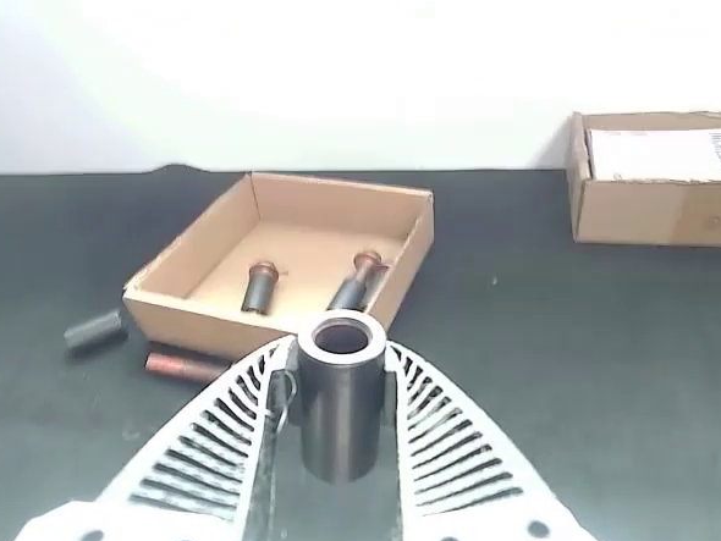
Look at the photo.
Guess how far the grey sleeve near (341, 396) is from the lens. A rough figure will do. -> 12 cm.
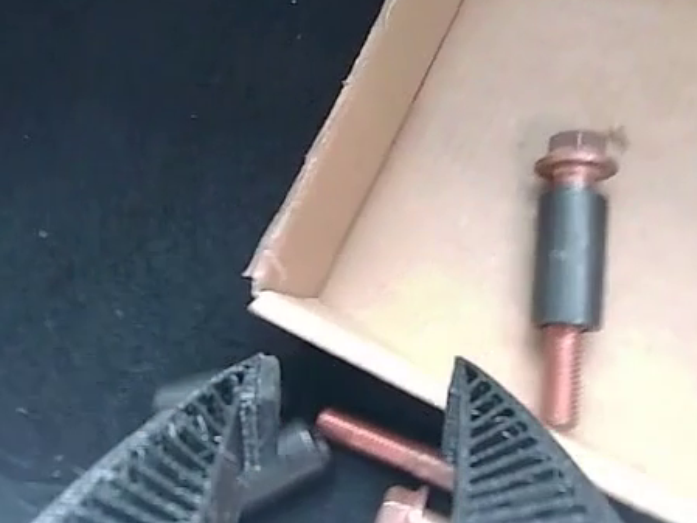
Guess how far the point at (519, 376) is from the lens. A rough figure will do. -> 19 cm.
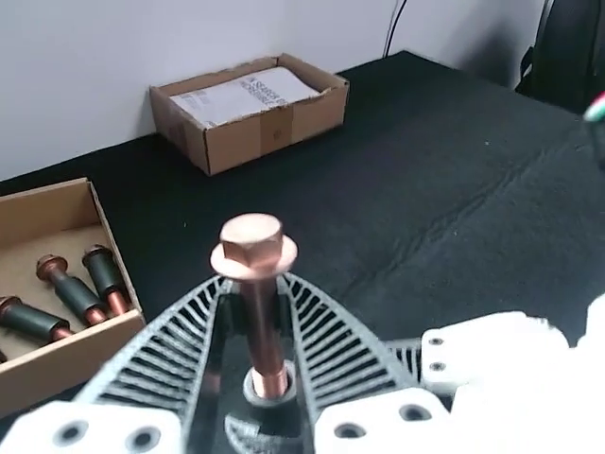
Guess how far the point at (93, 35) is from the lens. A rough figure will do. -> 39 cm.
